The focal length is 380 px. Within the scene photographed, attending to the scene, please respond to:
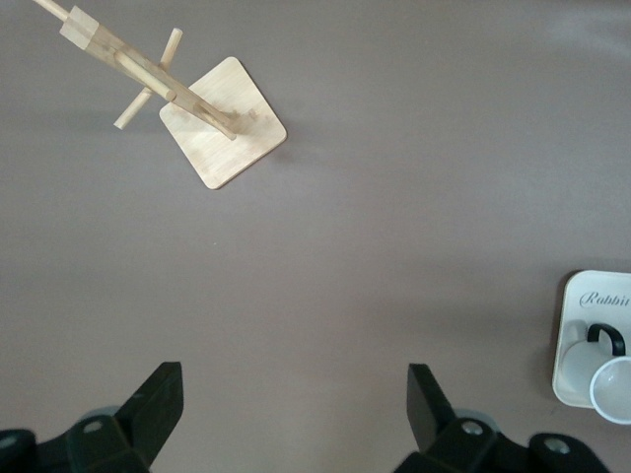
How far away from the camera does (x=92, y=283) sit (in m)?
0.68

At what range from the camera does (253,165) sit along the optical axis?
63.3 cm

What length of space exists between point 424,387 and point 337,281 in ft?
1.66

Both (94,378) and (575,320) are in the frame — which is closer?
(575,320)

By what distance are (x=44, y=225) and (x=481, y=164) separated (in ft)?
2.48

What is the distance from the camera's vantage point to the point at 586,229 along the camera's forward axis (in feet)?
1.95

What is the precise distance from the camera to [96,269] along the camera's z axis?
2.207 feet

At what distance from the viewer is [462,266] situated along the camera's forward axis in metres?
0.61

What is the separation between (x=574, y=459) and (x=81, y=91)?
0.80 meters

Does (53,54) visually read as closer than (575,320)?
No

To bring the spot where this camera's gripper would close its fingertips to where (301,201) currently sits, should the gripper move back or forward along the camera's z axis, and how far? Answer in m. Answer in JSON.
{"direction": "forward", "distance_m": 0.467}

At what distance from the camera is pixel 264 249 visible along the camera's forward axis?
643mm

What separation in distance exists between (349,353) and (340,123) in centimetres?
38.0

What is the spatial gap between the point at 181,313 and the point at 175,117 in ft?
1.09

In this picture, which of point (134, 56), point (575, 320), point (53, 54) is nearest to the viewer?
point (134, 56)

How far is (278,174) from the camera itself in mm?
631

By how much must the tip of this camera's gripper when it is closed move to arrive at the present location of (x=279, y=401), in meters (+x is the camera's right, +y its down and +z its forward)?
(-0.058, 0.217, 0.496)

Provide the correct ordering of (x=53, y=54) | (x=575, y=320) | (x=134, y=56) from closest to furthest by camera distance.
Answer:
(x=134, y=56) < (x=575, y=320) < (x=53, y=54)

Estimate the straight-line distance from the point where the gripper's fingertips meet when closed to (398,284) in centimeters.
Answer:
48.4

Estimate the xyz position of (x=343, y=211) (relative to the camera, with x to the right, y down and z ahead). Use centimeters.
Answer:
(4.1, -4.8, 62.6)

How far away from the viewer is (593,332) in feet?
1.92

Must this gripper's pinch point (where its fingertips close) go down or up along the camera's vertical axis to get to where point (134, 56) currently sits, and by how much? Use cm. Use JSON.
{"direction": "up", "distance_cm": 23.1}

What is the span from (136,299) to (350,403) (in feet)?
1.36

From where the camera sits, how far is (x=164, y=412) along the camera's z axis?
0.442 feet

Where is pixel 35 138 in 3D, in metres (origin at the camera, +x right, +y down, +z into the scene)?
(-0.498, -0.180, 0.665)

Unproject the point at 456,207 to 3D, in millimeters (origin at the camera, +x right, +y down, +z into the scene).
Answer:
(221, -53, 609)
